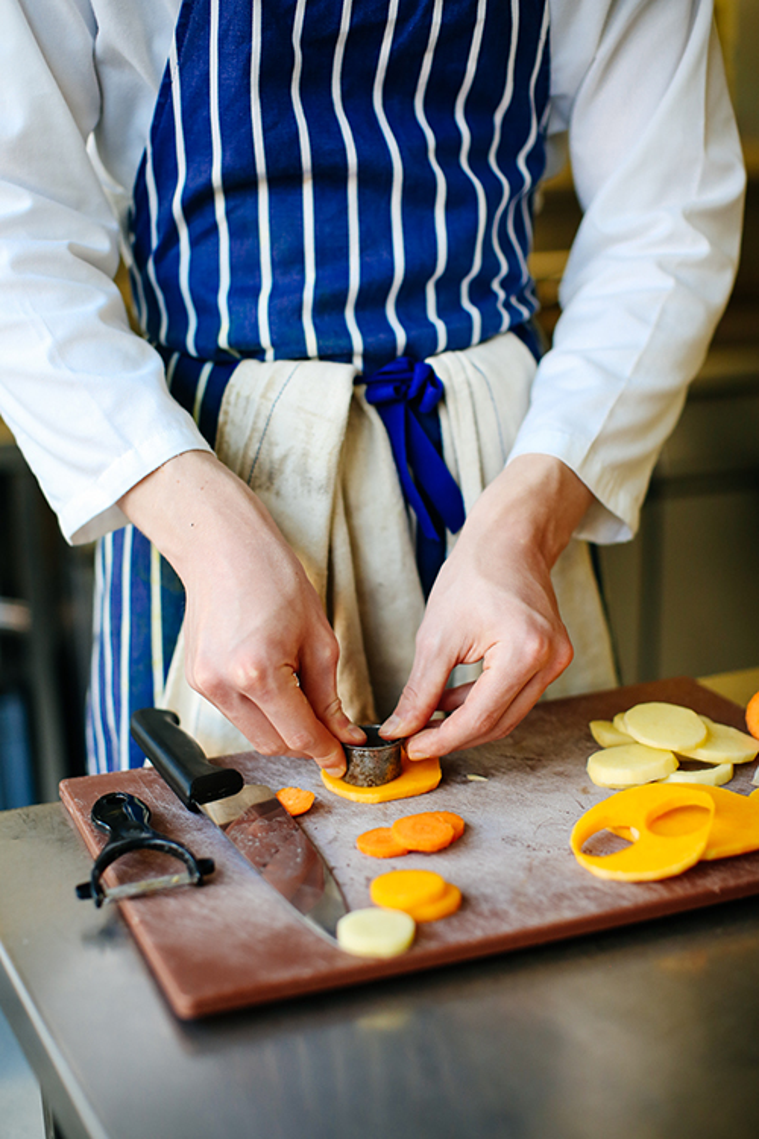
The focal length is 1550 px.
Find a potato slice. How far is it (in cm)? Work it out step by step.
Location: (630, 766)
Edges: (588, 769), (676, 761)
Size in pixels = sqrt((676 - 588)**2 + (769 - 761)**2) = 88 px
Actual size ~ 6.4 cm
Distance = focal length * actual size / size in pixels = 1550 * 6.4 / 88 = 112.7 cm
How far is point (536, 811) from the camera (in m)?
1.088
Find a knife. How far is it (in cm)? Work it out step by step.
Location: (243, 817)
Edges: (137, 711), (340, 914)
Size in pixels = sqrt((340 - 137)**2 + (914 - 711)**2) = 287 px
Actual size ~ 19.8 cm
Distance = focal length * actual size / size in pixels = 1550 * 19.8 / 287 = 106.9 cm
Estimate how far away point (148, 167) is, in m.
1.274
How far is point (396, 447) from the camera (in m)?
1.302
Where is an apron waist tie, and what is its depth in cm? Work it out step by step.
Location: (419, 456)
Edges: (398, 359), (428, 593)
Size in pixels = sqrt((428 - 398)**2 + (593 - 359)**2) = 236 px
Actual size ~ 19.9 cm
Distance = focal length * actual size / size in pixels = 1550 * 19.9 / 236 = 130.7 cm
